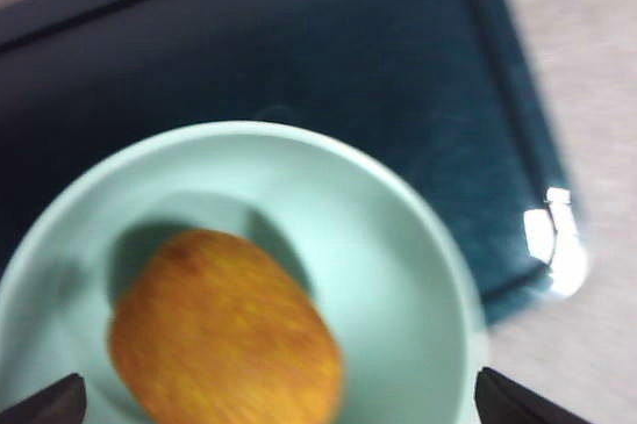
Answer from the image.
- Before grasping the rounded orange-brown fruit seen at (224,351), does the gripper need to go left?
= Yes
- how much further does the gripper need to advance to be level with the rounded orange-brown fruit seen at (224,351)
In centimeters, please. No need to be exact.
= 2
